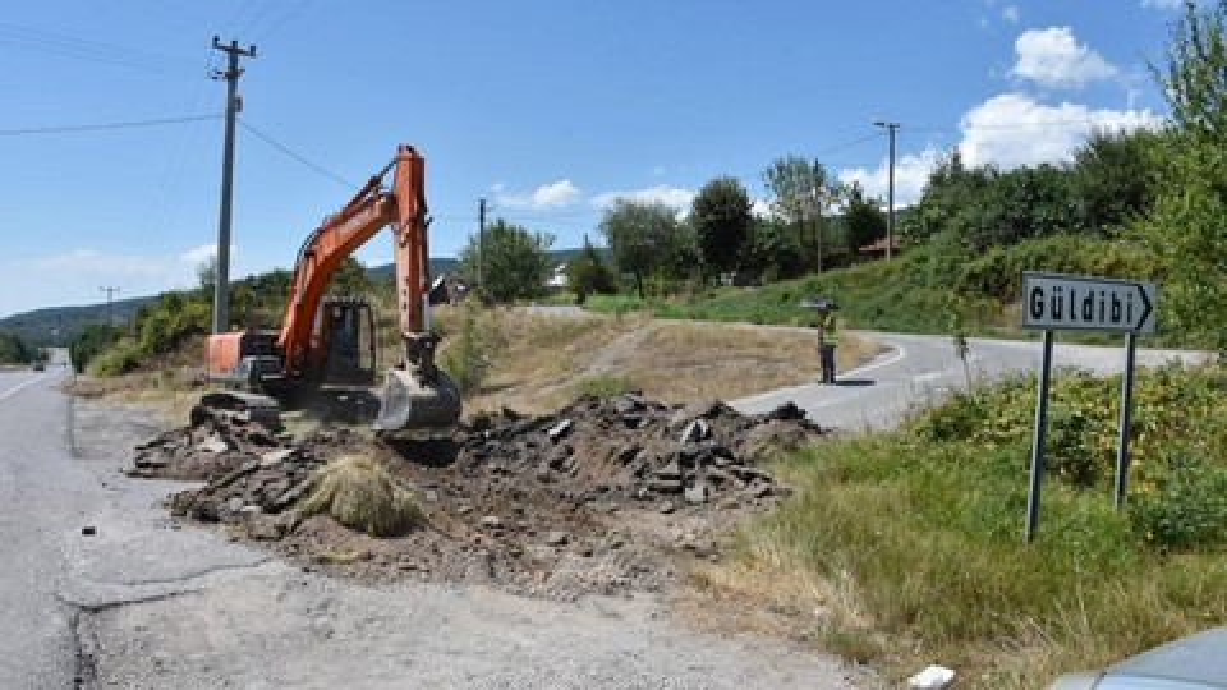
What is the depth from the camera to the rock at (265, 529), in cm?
911.7
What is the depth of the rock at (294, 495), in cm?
974.2
